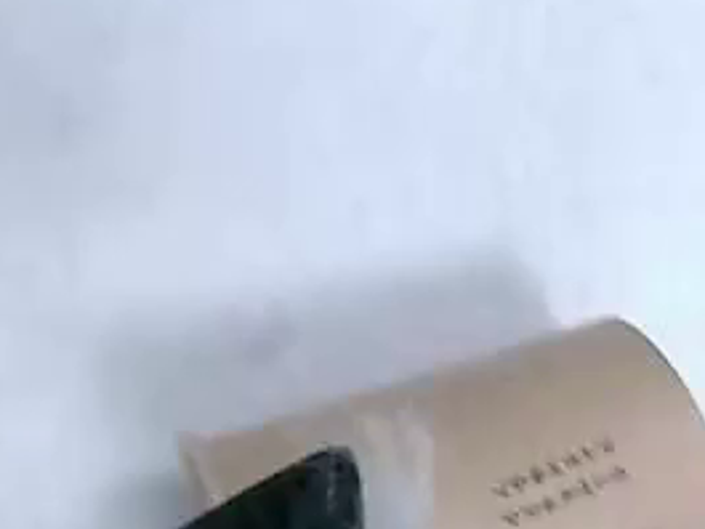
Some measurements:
What depth would a depth sensor at the camera report for the surface at (x=397, y=237)? Answer in millimeters.

Roughly 263 mm.

What depth would a depth sensor at the camera report for the surface at (x=320, y=368)? Answer in millimeters.

Roughly 262 mm.

What depth would a depth sensor at the camera report for the surface at (x=259, y=11)? Answer in millimeters.

Roughly 265 mm.

What depth would a depth sensor at the camera report for the surface at (x=65, y=506)? Answer in millimeters.

Roughly 260 mm.

What depth would a depth sensor at the camera report for the surface at (x=235, y=112)? Answer in millimeters.

Roughly 264 mm.

